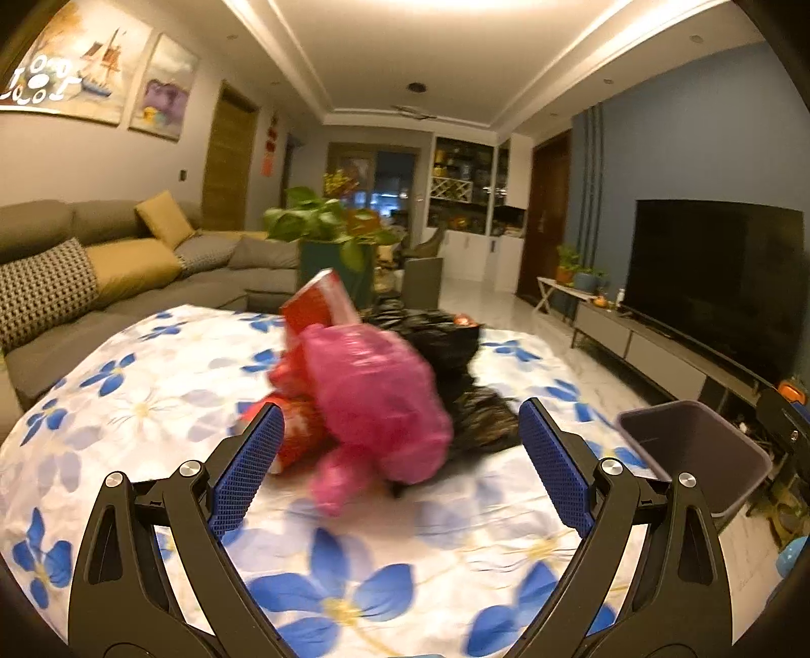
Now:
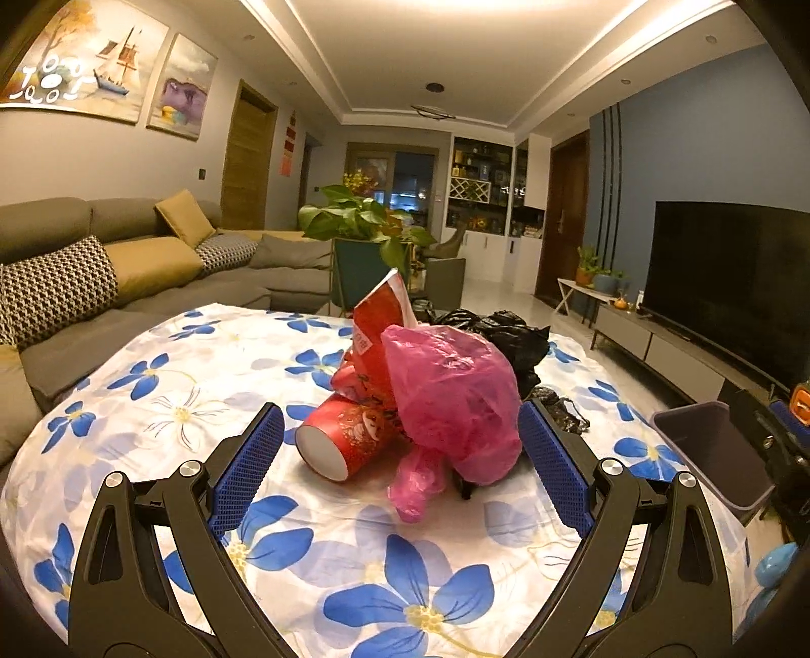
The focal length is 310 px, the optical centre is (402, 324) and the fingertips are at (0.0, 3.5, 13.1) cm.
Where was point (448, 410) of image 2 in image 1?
[367, 407]
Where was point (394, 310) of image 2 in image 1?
[322, 309]
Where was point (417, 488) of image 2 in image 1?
[337, 482]
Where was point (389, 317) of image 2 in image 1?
[316, 316]
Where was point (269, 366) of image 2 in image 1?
[226, 365]
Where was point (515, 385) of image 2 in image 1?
[431, 384]
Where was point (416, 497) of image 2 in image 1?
[336, 491]
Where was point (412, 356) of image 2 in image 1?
[327, 353]
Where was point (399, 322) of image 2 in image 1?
[327, 321]
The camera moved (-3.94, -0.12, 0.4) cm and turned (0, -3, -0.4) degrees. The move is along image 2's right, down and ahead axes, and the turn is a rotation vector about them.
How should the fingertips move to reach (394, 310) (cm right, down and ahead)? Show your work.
Same point in image 1: (322, 309)
Lens distortion: small
With the camera's turn undone = (322, 309) rotated by (0, 3, 0.4) degrees = (339, 309)
Disparity in x = 339 − 394 = -55 px
Pixels from centre = 339 − 402 = -63 px
Depth = (focal length × move right − pixels from centre × move ahead) / disparity = (310 × (-3.94) − (-63) × 0.4) / (-55) = (-1221.4 − (-25.2)) / (-55) = -1196.2 / (-55) = 21.7 cm
Right of the camera = (x − centre x) × depth / focal length = (394 − 402) × 21.7 / 310 = -0.6 cm
Down from the camera = (y − centre y) × depth / focal length = (310 − 324) × 21.7 / 310 = -1.0 cm
Offset = (right, down, depth) − fingertips = (-0.6, -1.0, 21.7) − (0.0, 3.5, 13.1) = (-0.6, -4.5, 8.6) cm
If I closed now, would that point be between the fingertips? no
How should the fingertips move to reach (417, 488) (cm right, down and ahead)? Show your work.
Same point in image 1: (337, 482)
Lens distortion: too large to triangulate
Estimated depth ≈ 15.6 cm
Right of the camera ≈ 0.8 cm
Down from the camera ≈ 9.2 cm
Offset = (right, down, depth) − fingertips = (0.8, 9.2, 15.6) − (0.0, 3.5, 13.1) = (0.8, 5.7, 2.5) cm
If I closed now, would that point be between the fingertips? no
